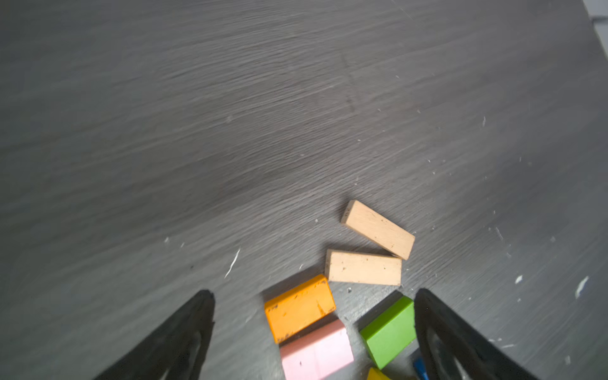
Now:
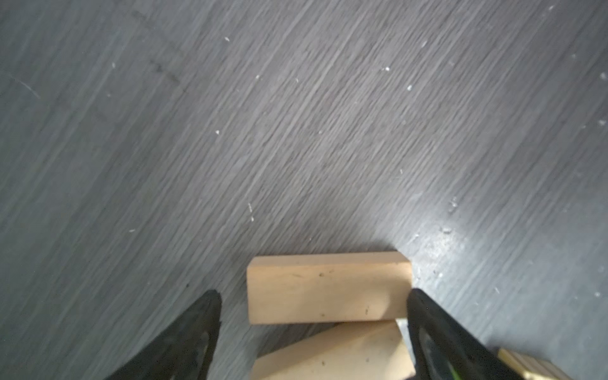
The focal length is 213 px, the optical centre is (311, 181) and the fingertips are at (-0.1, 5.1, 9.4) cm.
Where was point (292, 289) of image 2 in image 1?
[368, 219]
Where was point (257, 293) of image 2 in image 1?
[355, 212]
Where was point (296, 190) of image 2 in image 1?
[378, 183]
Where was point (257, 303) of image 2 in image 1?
[353, 216]
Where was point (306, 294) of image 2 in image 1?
[373, 225]
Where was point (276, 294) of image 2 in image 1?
[362, 217]
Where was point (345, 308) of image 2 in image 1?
[384, 239]
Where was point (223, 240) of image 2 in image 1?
[339, 185]
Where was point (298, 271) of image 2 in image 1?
[374, 213]
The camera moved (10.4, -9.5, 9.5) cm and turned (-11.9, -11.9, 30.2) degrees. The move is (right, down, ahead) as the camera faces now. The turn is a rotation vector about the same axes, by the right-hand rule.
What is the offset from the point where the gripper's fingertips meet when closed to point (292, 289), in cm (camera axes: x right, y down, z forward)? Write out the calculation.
In image 1: (368, 219)
Lens distortion: small
Without the rotation = (368, 219) rotated by (11.9, 11.9, -30.2) degrees = (418, 129)
Shift in y = 129 - 289 = -160 px
Pixels from centre = 129 - 181 = -52 px
Depth = (focal length * move down - pixels from centre * move ahead) / shift = (213 * (-9.5) - (-52) * 9.5) / (-160) = (-2023.5 - (-494)) / (-160) = -1529.5 / (-160) = 9.6 cm
Right of the camera ≈ -0.9 cm
Down from the camera ≈ 4.6 cm
From the fingertips = (right, down, depth) - fingertips = (-0.9, 4.6, 9.6) - (-0.1, 5.1, 9.4) = (-0.8, -0.5, 0.2) cm
Is that point where the fingertips would close? yes
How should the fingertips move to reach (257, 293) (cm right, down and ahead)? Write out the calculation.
In image 1: (355, 212)
Lens distortion: small
Without the rotation = (355, 212) rotated by (11.9, 11.9, -30.2) degrees = (401, 130)
Shift in y = 130 - 293 = -163 px
Pixels from centre = 130 - 181 = -51 px
Depth = (focal length * move down - pixels from centre * move ahead) / shift = (213 * (-9.5) - (-51) * 9.5) / (-163) = (-2023.5 - (-484.5)) / (-163) = -1539 / (-163) = 9.4 cm
Right of the camera ≈ -2.4 cm
Down from the camera ≈ 4.6 cm
From the fingertips = (right, down, depth) - fingertips = (-2.4, 4.6, 9.4) - (-0.1, 5.1, 9.4) = (-2.3, -0.5, 0.0) cm
Is that point where the fingertips would close? maybe
